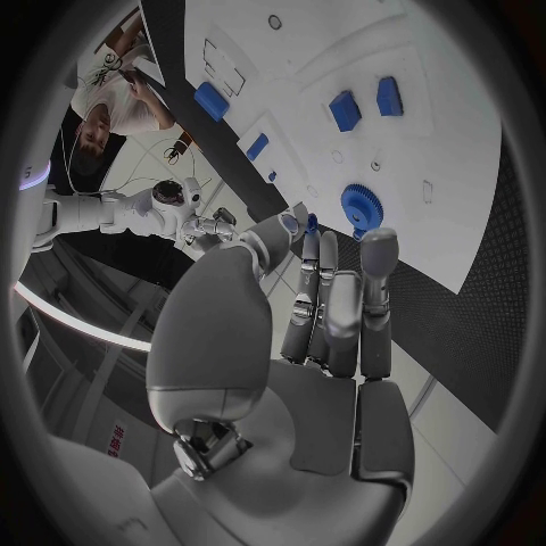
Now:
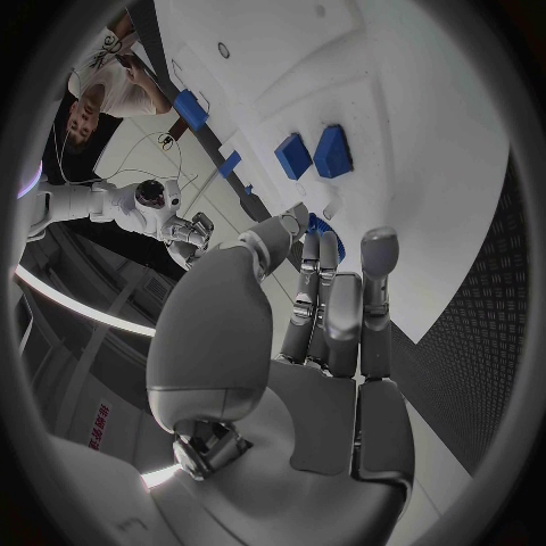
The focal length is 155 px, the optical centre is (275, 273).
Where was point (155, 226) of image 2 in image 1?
[174, 226]
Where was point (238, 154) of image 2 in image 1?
[265, 136]
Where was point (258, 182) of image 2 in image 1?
[286, 163]
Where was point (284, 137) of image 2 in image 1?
[333, 96]
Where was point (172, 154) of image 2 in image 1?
[177, 168]
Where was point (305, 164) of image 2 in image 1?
[356, 117]
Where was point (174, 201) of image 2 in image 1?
[195, 198]
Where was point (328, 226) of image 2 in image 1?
[366, 191]
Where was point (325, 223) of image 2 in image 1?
[363, 188]
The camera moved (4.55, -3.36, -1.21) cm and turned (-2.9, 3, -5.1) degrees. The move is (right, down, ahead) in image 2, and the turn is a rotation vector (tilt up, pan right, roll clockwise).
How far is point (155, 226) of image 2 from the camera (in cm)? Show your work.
Same point in image 1: (174, 226)
Lens distortion: too large to triangulate
Depth by eye ≈ 28.5 cm
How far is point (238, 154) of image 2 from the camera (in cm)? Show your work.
Same point in image 1: (265, 136)
Lens distortion: too large to triangulate
Depth by eye ≈ 20.0 cm
